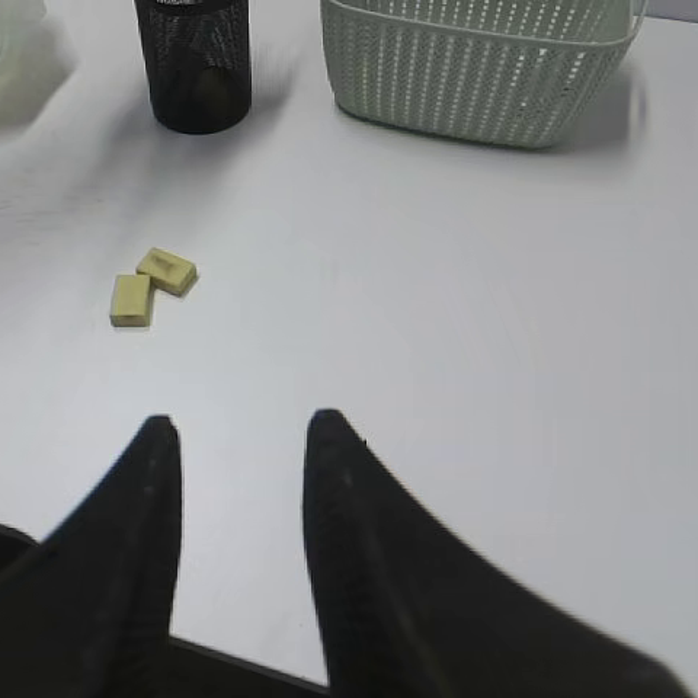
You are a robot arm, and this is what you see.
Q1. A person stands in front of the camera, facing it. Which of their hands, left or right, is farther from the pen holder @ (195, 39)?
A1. left

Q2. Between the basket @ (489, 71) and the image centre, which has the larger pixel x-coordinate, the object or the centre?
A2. the object

